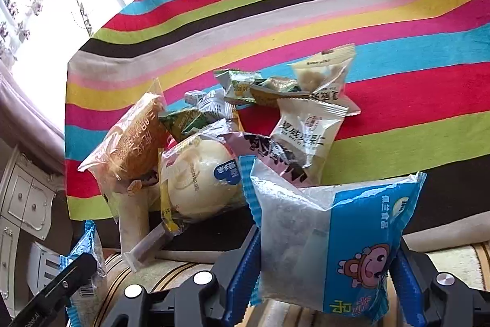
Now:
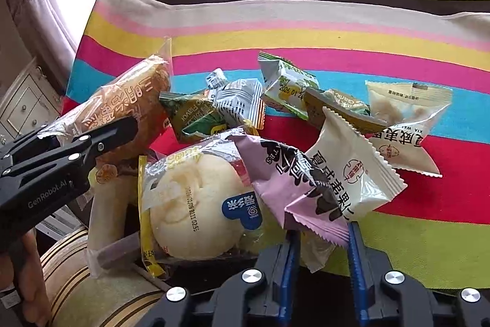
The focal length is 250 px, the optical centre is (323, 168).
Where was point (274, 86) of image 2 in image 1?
[230, 89]
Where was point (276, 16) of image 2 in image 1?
[221, 40]
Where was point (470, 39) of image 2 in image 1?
[379, 3]
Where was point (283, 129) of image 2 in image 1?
[247, 115]
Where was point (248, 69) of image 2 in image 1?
[212, 85]
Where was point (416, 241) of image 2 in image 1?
[358, 151]
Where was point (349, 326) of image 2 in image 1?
hidden
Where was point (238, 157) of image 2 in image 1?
[219, 135]
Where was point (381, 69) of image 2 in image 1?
[309, 50]
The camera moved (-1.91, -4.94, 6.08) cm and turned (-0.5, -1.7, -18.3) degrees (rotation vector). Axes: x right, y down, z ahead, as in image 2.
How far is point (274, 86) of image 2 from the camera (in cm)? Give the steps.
Match in image 1: (230, 89)
Lens distortion: too large to triangulate
Depth by eye ≈ 17.2 cm
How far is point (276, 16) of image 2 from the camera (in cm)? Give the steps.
Match in image 1: (221, 40)
Lens distortion: too large to triangulate
Depth by eye ≈ 30.6 cm
